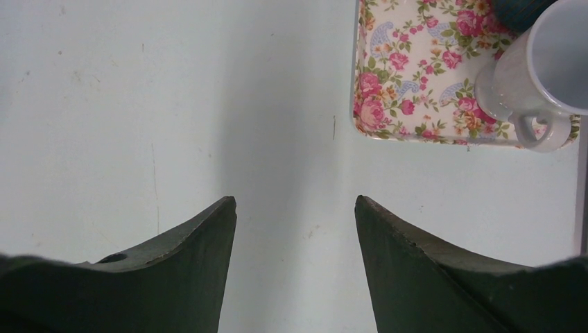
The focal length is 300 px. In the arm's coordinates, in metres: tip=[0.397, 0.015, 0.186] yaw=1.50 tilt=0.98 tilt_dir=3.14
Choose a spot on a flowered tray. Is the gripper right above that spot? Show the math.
Flowered tray: pixel (429, 41)
Spot straight below the gripper: (313, 198)
Gap right in the picture ≈ 0.123 m
Gap up in the picture ≈ 0.162 m
Picture right, in the arm's axes = (cos(yaw), sin(yaw)) = (cos(1.50), sin(1.50)) = (0.071, 0.997)
Picture up, in the arm's axes = (-sin(yaw), cos(yaw)) = (-0.997, 0.071)
Move = gap right × picture right + gap up × picture up = 0.123 × (0.071, 0.997) + 0.162 × (-0.997, 0.071) = (-0.153, 0.134) m
Goal = tip + move = (0.397, 0.015) + (-0.153, 0.134) = (0.244, 0.149) m
Distance to move = √((-0.153)² + 0.134²) = 0.203 m
Lined up (within 0.02 m)? 0.203 ≥ 0.02, so no
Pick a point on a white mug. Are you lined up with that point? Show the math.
White mug: pixel (532, 86)
Spot straight below the gripper: (313, 198)
Gap right in the picture ≈ 0.163 m
Gap up in the picture ≈ 0.080 m
Picture right, in the arm's axes = (cos(yaw), sin(yaw)) = (cos(1.50), sin(1.50)) = (0.071, 0.997)
Picture up, in the arm's axes = (-sin(yaw), cos(yaw)) = (-0.997, 0.071)
Move = gap right × picture right + gap up × picture up = 0.163 × (0.071, 0.997) + 0.080 × (-0.997, 0.071) = (-0.068, 0.168) m
Goal = tip + move = (0.397, 0.015) + (-0.068, 0.168) = (0.329, 0.183) m
Distance to move = √((-0.068)² + 0.168²) = 0.181 m
Lined up (within 0.02 m)? 0.181 ≥ 0.02, so no
